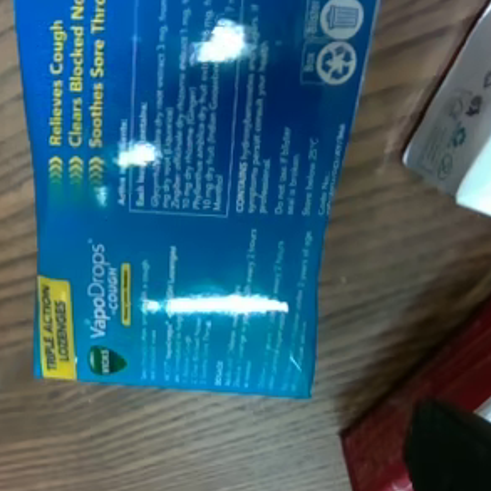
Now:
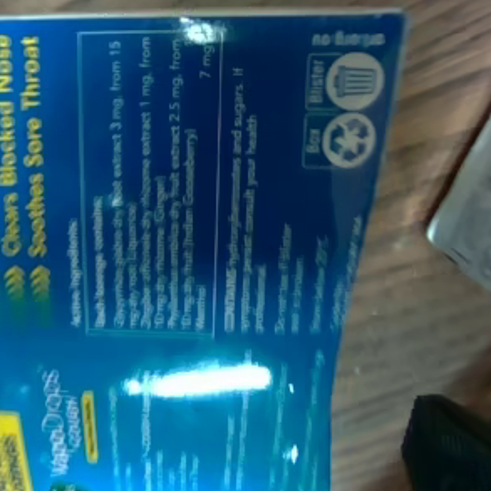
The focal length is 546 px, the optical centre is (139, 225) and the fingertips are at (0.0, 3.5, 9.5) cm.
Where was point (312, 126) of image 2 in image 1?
[309, 51]
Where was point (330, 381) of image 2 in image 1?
[318, 260]
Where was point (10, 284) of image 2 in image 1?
[72, 169]
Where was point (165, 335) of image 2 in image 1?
[189, 215]
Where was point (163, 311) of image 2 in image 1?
[189, 195]
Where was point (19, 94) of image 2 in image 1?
[89, 21]
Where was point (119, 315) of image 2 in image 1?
[155, 197]
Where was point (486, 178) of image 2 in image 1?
[447, 107]
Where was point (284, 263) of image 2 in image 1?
[284, 158]
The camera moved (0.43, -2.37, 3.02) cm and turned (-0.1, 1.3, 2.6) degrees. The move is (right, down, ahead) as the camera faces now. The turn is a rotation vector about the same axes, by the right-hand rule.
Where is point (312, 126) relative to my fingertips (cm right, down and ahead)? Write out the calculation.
Match in image 1: (309, 51)
Lens distortion: small
Corrected for the turn = (309, 51) rotated by (0.1, -1.3, -2.6) degrees = (288, 44)
Parallax in y = 44 - 126 = -82 px
Pixels from centre = 44 - 225 = -181 px
Depth = (focal length × move down - pixels from centre × move ahead) / parallax = (546 × (-2.37) - (-181) × 3.02) / (-82) = (-1294.02 - (-546.62)) / (-82) = -747.4 / (-82) = 9.1 cm
Right of the camera = (x - centre x) × depth / focal length = (312 - 139) × 9.1 / 546 = 2.9 cm
Down from the camera = (y - centre y) × depth / focal length = (126 - 225) × 9.1 / 546 = -1.6 cm
Offset = (right, down, depth) - fingertips = (2.9, -1.6, 9.1) - (0.0, 3.5, 9.5) = (2.9, -5.1, -0.4) cm
Would the fingertips close on that exact spot? no
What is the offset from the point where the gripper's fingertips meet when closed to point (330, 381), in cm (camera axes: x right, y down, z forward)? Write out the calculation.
Match in image 1: (318, 260)
Lens distortion: small
Corrected for the turn = (318, 260) rotated by (0.1, -1.3, -2.6) degrees = (306, 251)
Parallax in y = 251 - 381 = -130 px
Pixels from centre = 251 - 225 = 26 px
Depth = (focal length × move down - pixels from centre × move ahead) / parallax = (546 × (-2.37) - 26 × 3.02) / (-130) = (-1294.02 - 78.52) / (-130) = -1372.54 / (-130) = 10.6 cm
Right of the camera = (x - centre x) × depth / focal length = (330 - 139) × 10.6 / 546 = 3.7 cm
Down from the camera = (y - centre y) × depth / focal length = (381 - 225) × 10.6 / 546 = 3.0 cm
Offset = (right, down, depth) - fingertips = (3.7, 3.0, 10.6) - (0.0, 3.5, 9.5) = (3.7, -0.5, 1.1) cm
Would the fingertips close on that exact spot? maybe
